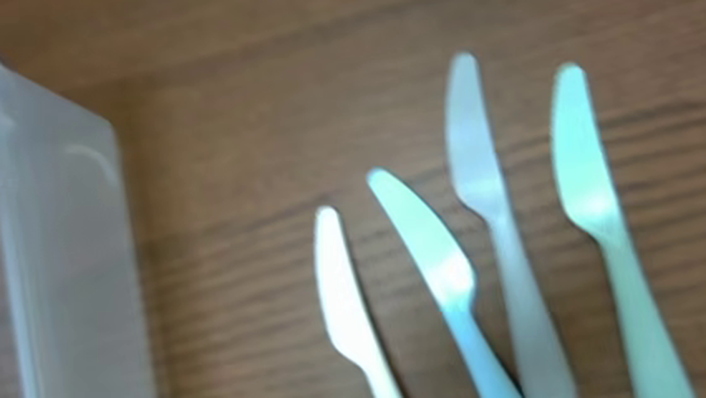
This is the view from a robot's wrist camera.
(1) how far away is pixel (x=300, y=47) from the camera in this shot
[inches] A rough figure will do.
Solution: Roughly 11 in.
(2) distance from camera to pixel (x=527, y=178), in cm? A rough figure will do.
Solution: It's about 26 cm away.
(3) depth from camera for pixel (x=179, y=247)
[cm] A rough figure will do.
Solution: Roughly 30 cm.
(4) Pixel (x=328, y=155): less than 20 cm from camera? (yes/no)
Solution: no
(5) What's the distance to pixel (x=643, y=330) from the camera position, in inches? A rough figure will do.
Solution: It's 9 in away.
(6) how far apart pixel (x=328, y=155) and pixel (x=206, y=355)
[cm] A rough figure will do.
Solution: approx 13 cm
